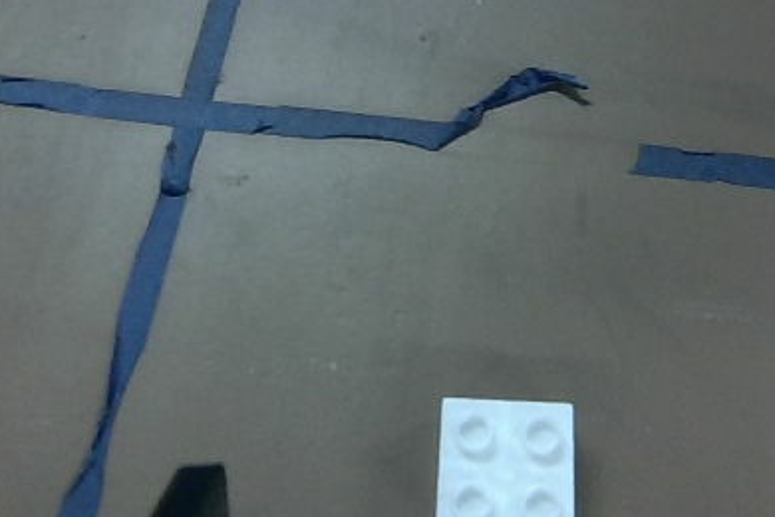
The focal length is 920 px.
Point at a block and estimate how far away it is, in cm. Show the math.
Position in the image: (503, 484)
Edge pixels: (439, 471), (572, 476)
Apparent span = sqrt((572 - 439)^2 + (476 - 471)^2) = 133 px
Physical span ≈ 3.1 cm
Distance = focal length * physical span / apparent span = 920 * 3.1 / 133 = 21.4 cm
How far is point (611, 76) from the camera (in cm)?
28.5
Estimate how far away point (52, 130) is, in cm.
28.2
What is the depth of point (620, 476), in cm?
23.3
